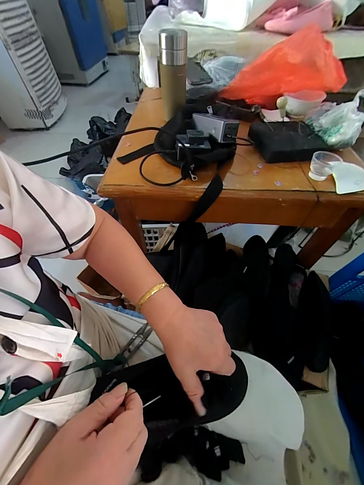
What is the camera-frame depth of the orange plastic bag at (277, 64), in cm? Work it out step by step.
Opposite edges: (220, 98), (327, 39)
Actual size across the line of sight ≈ 35.0 cm
Apparent size = √((327 − 220)² + (98 − 39)²) = 122 px
Focal length ≈ 200 px
Distance from the camera = focal length × actual size ÷ apparent size = 200 × 35.0 ÷ 122 = 57.4 cm
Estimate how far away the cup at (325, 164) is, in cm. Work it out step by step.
Opposite edges: (333, 153), (311, 178)
Actual size across the line of sight ≈ 7.5 cm
Apparent size = √((333 − 311)² + (178 − 153)²) = 33 px
Distance from the camera = focal length × actual size ÷ apparent size = 200 × 7.5 ÷ 33 = 45.5 cm
